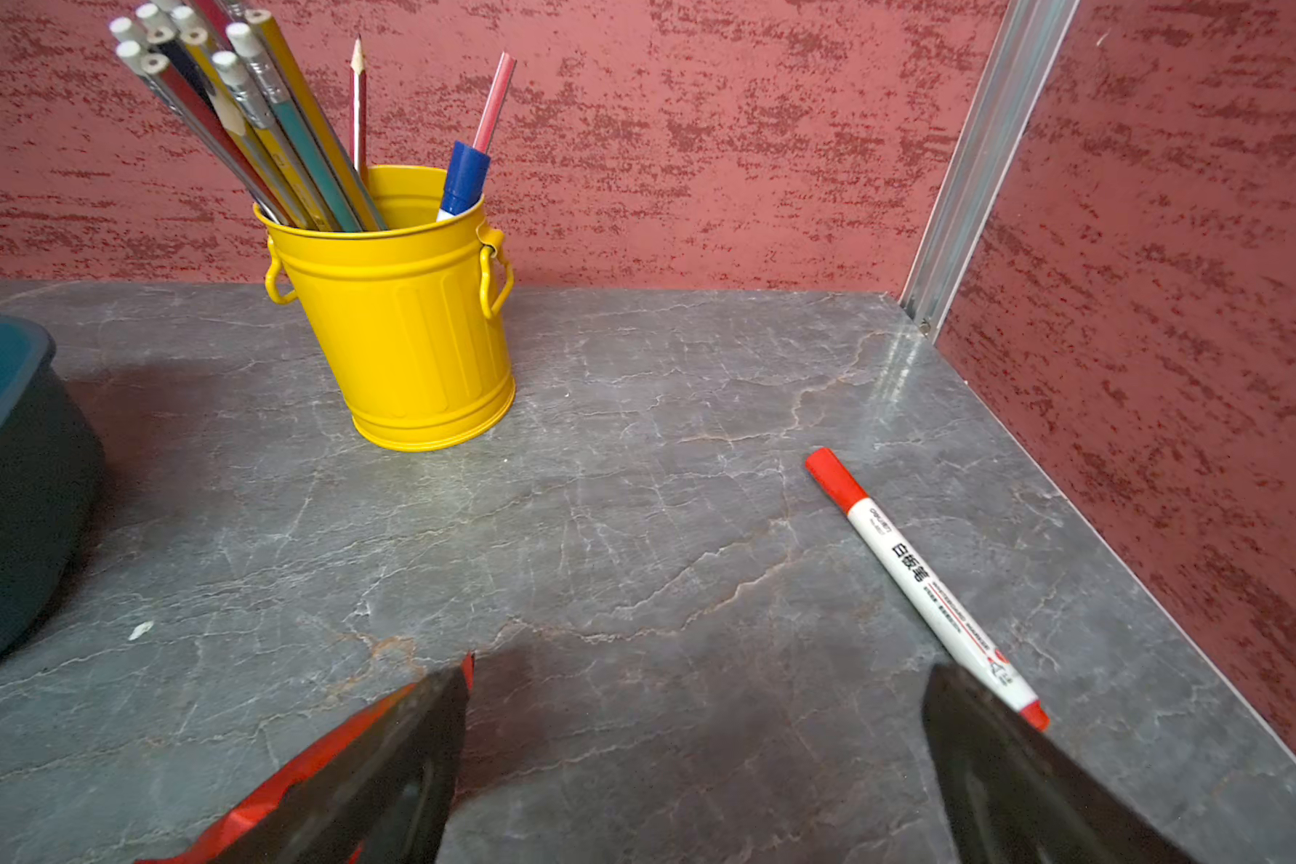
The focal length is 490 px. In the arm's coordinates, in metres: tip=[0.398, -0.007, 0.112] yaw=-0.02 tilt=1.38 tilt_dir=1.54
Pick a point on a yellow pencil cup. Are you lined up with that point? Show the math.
Yellow pencil cup: at (400, 293)
Spot straight below the gripper: (678, 857)
Offset right in the picture ≈ -0.131 m
Offset up in the picture ≈ 0.161 m
Picture right, in the arm's axes = (cos(yaw), sin(yaw)) = (cos(-0.02), sin(-0.02)) = (1.000, -0.020)
Picture up, in the arm's axes = (-sin(yaw), cos(yaw)) = (0.020, 1.000)
Move = offset right × picture right + offset up × picture up = -0.131 × (1.000, -0.020) + 0.161 × (0.020, 1.000) = (-0.128, 0.164) m
New position = tip + move = (0.398, -0.007) + (-0.128, 0.164) = (0.270, 0.157) m
Distance to move = √((-0.128)² + 0.164²) = 0.208 m
Lined up (within 0.02 m)? 0.208 ≥ 0.02, so no
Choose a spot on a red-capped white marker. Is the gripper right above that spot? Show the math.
Red-capped white marker: at (942, 611)
Spot straight below the gripper: (678, 857)
Offset right in the picture ≈ 0.111 m
Offset up in the picture ≈ 0.076 m
Picture right, in the arm's axes = (cos(yaw), sin(yaw)) = (cos(-0.02), sin(-0.02)) = (1.000, -0.020)
Picture up, in the arm's axes = (-sin(yaw), cos(yaw)) = (0.020, 1.000)
Move = offset right × picture right + offset up × picture up = 0.111 × (1.000, -0.020) + 0.076 × (0.020, 1.000) = (0.113, 0.074) m
New position = tip + move = (0.398, -0.007) + (0.113, 0.074) = (0.511, 0.067) m
Distance to move = √(0.113² + 0.074²) = 0.135 m
Lined up (within 0.02 m)? 0.135 ≥ 0.02, so no
